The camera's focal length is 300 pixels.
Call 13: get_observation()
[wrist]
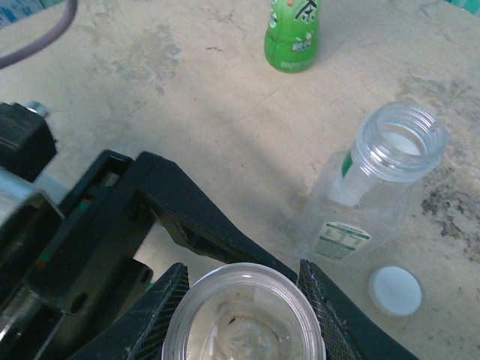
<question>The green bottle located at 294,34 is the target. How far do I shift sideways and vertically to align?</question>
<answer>Right: 2.2 in, up: 2.5 in.</answer>
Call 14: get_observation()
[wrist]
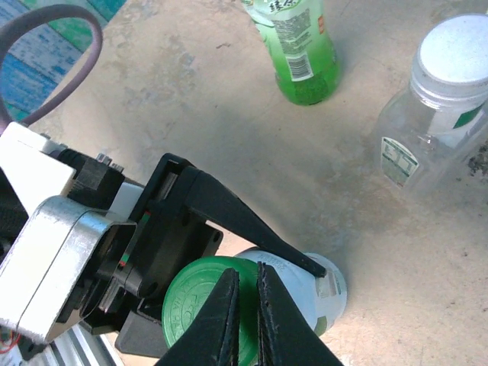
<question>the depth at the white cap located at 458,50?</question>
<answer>5.4 in.</answer>
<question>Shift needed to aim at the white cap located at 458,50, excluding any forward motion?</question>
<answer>Right: 3.8 in, up: 2.5 in.</answer>
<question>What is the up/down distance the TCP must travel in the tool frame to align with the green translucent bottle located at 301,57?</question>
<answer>Up: 1.9 in.</answer>
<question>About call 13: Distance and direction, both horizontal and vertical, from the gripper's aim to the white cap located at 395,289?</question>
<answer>Right: 5.1 in, down: 4.9 in.</answer>
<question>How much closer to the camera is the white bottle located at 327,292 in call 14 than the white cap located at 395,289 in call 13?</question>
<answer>3.4 in.</answer>
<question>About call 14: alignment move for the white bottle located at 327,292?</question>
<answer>Right: 1.7 in, down: 2.2 in.</answer>
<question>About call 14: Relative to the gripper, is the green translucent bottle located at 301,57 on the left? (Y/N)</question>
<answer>N.</answer>
